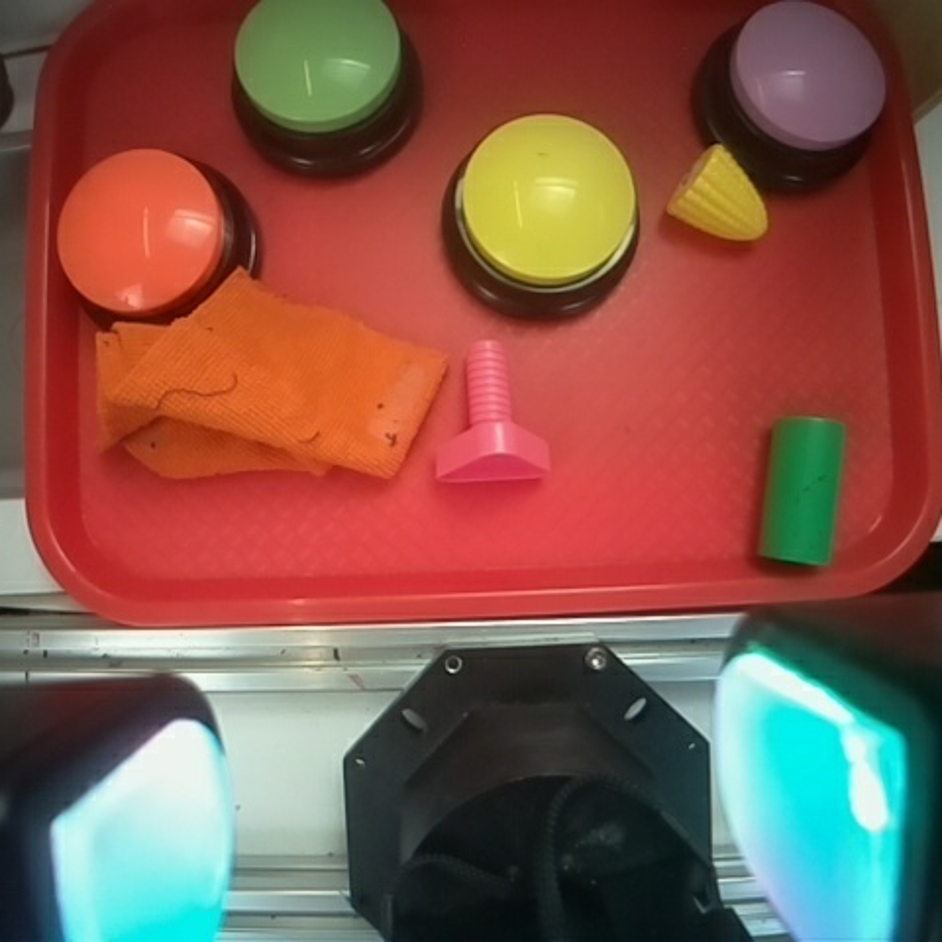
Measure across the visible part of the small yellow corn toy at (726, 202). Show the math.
True span ≈ 3.0 cm
Opposite edges: (705, 233), (746, 175)
Span in the image = √((746 − 705)² + (233 − 175)²) = 71 px
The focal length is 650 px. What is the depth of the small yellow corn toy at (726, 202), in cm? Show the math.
Distance = focal length × true span ÷ span in the image = 650 × 3.0 ÷ 71 = 27.5 cm
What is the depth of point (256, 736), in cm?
30.4
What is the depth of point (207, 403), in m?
0.27
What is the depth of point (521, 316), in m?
0.31
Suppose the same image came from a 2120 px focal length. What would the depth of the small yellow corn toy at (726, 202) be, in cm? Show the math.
Distance = focal length × true span ÷ span in the image = 2120 × 3.0 ÷ 71 = 89.6 cm
